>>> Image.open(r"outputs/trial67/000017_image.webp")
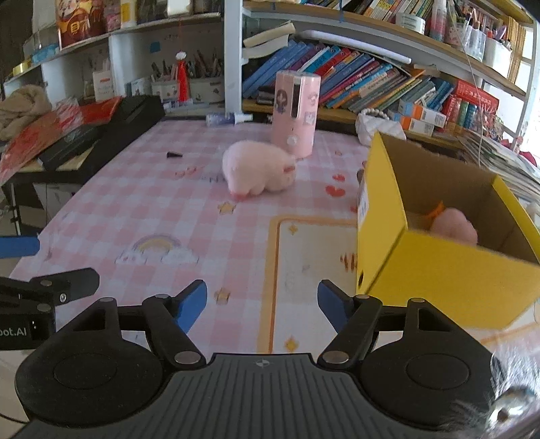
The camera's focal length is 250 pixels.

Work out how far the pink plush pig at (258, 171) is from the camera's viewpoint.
34.4 centimeters
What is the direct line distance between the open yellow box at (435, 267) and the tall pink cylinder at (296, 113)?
33.8 centimeters
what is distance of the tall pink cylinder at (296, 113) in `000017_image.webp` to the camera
40.4 centimeters
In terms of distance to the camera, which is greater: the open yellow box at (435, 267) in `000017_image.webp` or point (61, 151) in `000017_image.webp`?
Point (61, 151) in `000017_image.webp`
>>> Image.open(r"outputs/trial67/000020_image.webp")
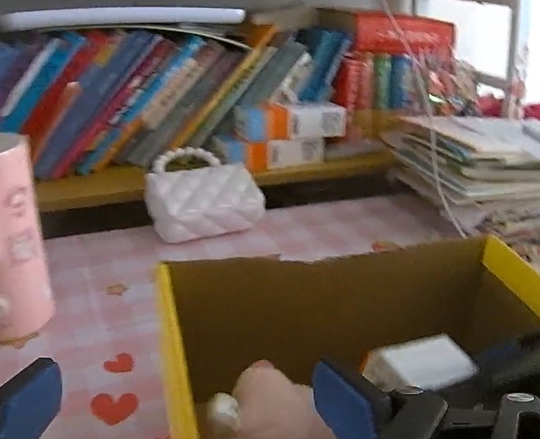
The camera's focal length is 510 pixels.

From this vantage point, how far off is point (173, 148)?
65.8 centimeters
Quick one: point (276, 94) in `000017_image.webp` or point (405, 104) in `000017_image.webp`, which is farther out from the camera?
Point (405, 104) in `000017_image.webp`
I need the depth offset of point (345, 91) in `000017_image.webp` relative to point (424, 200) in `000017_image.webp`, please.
26.4 centimeters
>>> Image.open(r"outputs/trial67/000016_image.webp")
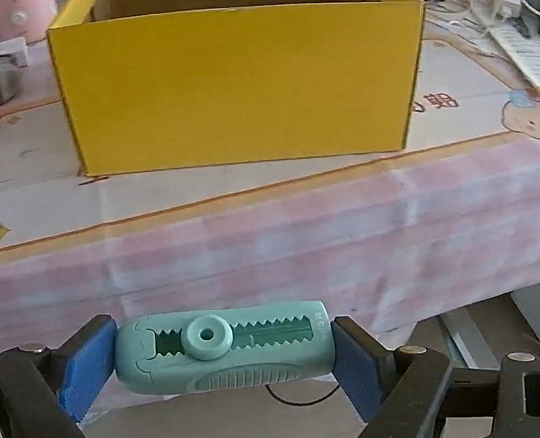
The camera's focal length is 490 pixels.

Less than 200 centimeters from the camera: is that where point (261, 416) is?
Yes
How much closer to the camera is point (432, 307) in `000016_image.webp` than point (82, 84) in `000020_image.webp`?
14.5 centimeters
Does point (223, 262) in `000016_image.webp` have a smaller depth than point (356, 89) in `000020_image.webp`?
Yes
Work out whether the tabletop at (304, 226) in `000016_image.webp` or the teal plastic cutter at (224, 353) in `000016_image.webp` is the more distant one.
The tabletop
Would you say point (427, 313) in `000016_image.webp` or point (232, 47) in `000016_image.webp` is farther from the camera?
Point (427, 313) in `000016_image.webp`
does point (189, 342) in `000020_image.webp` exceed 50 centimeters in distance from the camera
No
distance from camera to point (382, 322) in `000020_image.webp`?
34.2 centimeters
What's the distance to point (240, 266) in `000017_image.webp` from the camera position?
27.4 centimeters
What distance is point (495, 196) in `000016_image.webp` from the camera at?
35.9 centimeters
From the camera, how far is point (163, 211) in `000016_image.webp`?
31.6 centimeters
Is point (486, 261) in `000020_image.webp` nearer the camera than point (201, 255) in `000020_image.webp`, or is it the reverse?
Point (486, 261) in `000020_image.webp`
